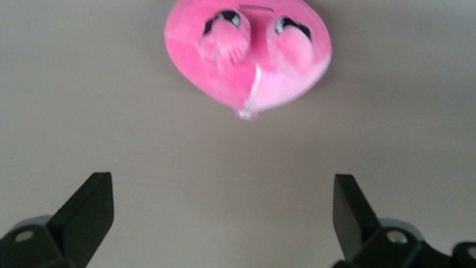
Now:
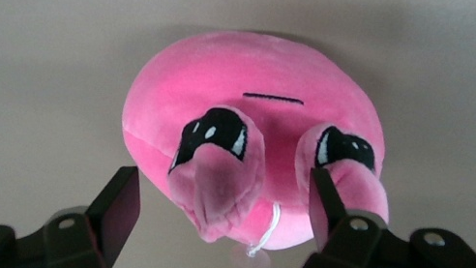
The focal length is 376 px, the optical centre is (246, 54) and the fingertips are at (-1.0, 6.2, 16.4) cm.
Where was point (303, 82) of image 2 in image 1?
[274, 0]
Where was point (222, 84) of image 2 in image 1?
[226, 1]
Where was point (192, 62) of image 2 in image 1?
out of view
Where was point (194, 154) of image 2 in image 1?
[212, 26]
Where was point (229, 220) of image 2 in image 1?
[232, 56]
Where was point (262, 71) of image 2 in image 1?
out of view
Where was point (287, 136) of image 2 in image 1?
[263, 27]
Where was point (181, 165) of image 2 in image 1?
[205, 38]
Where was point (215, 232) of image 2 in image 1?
[224, 62]
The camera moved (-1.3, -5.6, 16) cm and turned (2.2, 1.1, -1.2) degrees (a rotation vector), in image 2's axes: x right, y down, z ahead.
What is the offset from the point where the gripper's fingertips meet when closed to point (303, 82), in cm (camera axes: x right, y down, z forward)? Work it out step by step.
Match in image 1: (274, 0)
Lens distortion: small
Corrected for the turn = (274, 0) rotated by (-2.2, -1.1, 1.2) degrees = (268, 15)
Parallax in y = 15 − 82 = -67 px
Pixels from centre = 15 − 54 = -39 px
Depth = (focal length × move down − pixels from centre × move ahead) / parallax = (376 × (-5.6) − (-39) × 16) / (-67) = (-2105.6 − (-624)) / (-67) = -1481.6 / (-67) = 22.1 cm
Right of the camera = (x − centre x) × depth / focal length = (303 − 246) × 22.1 / 376 = 3.4 cm
Down from the camera = (y − centre y) × depth / focal length = (82 − 54) × 22.1 / 376 = 1.6 cm
From the fingertips = (right, down, depth) − fingertips = (3.4, 1.6, 22.1) − (-1.0, 6.2, 16.4) = (4.4, -4.6, 5.7) cm
Between the fingers? no
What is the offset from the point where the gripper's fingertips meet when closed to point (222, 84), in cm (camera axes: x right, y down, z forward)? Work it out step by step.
Match in image 1: (226, 1)
Lens distortion: small
Corrected for the turn = (226, 1) rotated by (-2.2, -1.1, 1.2) degrees = (220, 15)
Parallax in y = 15 − 84 = -69 px
Pixels from centre = 15 − 54 = -39 px
Depth = (focal length × move down − pixels from centre × move ahead) / parallax = (376 × (-5.6) − (-39) × 16) / (-69) = (-2105.6 − (-624)) / (-69) = -1481.6 / (-69) = 21.5 cm
Right of the camera = (x − centre x) × depth / focal length = (222 − 246) × 21.5 / 376 = -1.4 cm
Down from the camera = (y − centre y) × depth / focal length = (84 − 54) × 21.5 / 376 = 1.7 cm
From the fingertips = (right, down, depth) − fingertips = (-1.4, 1.7, 21.5) − (-1.0, 6.2, 16.4) = (-0.4, -4.5, 5.1) cm
Between the fingers? no
